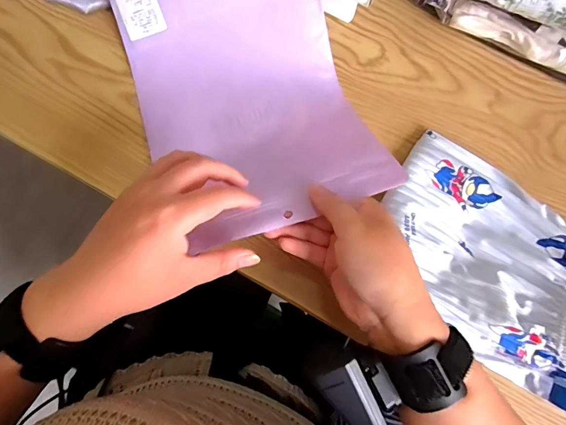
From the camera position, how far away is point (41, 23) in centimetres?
37.9

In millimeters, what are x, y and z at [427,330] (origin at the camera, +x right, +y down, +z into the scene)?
(87, 71, 253)

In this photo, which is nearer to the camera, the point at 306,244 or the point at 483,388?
the point at 483,388

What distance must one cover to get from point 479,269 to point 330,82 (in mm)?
219

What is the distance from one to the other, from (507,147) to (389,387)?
0.275 meters

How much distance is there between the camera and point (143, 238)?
0.231 meters

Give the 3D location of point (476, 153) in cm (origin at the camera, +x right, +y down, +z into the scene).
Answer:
(19.0, -6.0, 39.7)

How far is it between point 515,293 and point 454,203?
86 mm

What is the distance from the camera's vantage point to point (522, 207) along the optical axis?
0.356 m

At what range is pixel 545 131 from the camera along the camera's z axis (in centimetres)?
41.3

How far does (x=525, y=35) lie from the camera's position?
0.392m

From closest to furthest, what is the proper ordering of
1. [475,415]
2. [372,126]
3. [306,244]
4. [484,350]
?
[475,415]
[306,244]
[484,350]
[372,126]

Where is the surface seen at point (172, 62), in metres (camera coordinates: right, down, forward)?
(-0.112, -0.151, 0.367)

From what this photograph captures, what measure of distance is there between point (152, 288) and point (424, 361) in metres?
0.172

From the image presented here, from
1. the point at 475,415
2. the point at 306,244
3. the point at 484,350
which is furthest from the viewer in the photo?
the point at 484,350

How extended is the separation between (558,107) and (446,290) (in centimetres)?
24.3

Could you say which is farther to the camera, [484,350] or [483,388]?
[484,350]

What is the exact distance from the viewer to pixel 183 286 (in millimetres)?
255

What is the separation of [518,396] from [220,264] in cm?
28.9

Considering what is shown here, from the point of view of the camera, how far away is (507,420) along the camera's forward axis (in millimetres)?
260

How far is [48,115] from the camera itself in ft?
1.210

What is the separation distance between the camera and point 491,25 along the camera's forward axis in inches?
15.62

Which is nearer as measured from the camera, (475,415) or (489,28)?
(475,415)
